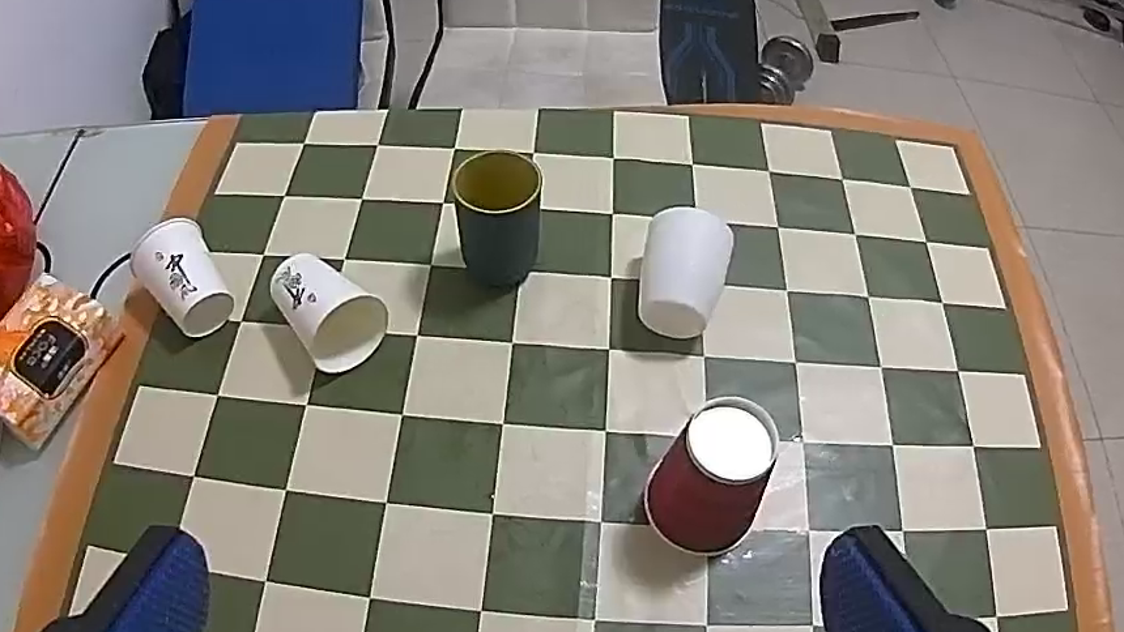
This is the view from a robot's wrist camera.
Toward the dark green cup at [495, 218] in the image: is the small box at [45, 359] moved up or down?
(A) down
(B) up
B
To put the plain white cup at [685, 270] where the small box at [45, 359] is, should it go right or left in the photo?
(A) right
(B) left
B
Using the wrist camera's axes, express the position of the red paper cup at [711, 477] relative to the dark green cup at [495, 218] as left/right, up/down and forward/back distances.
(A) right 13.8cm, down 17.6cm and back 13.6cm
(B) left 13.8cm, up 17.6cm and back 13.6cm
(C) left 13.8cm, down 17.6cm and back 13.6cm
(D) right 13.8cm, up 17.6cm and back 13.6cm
A
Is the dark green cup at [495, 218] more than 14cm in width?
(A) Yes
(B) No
B
